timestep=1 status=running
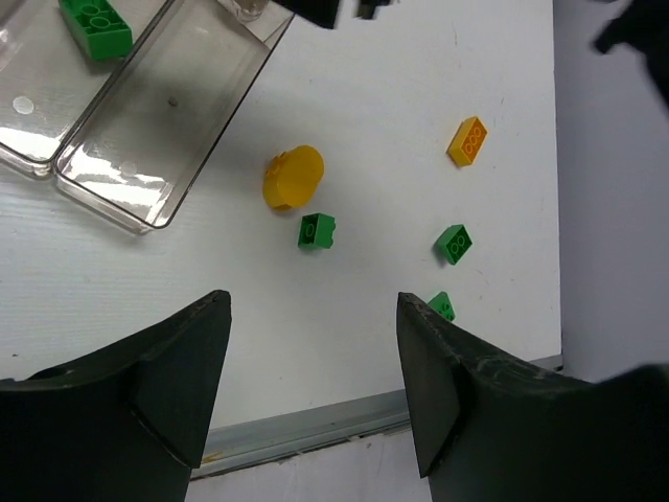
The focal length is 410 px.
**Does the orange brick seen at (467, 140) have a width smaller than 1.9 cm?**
Nope.

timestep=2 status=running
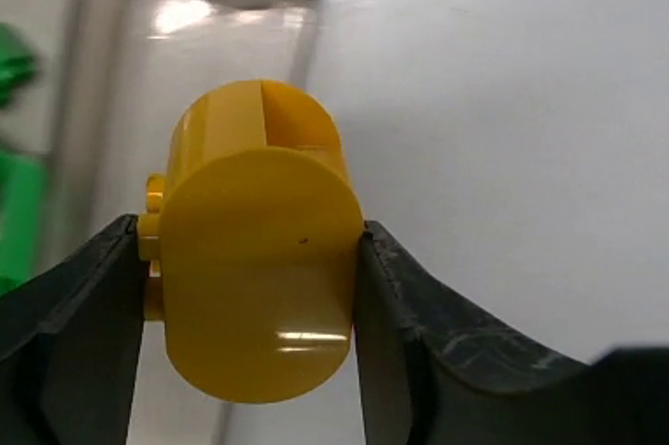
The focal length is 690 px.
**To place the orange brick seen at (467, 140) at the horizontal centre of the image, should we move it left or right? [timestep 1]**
Left.

